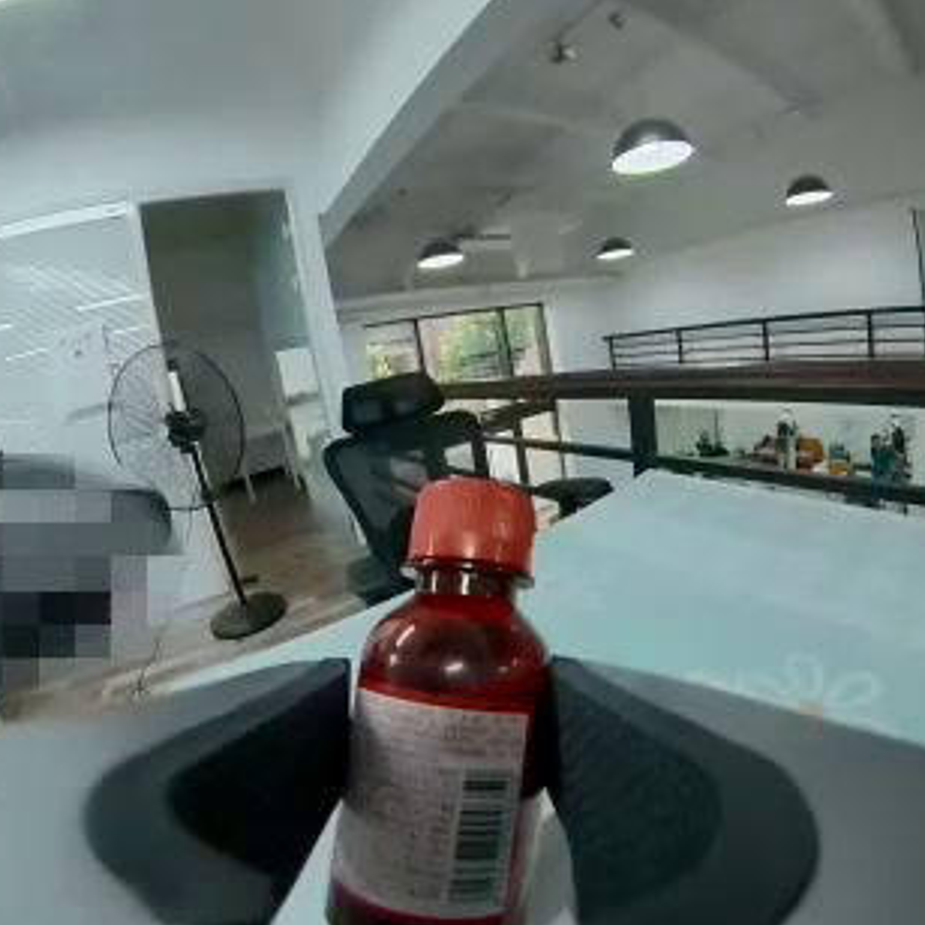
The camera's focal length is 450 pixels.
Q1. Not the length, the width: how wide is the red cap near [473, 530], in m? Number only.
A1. 0.019

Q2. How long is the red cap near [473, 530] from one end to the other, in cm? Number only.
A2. 2.8

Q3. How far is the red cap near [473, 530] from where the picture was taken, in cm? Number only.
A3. 10.2

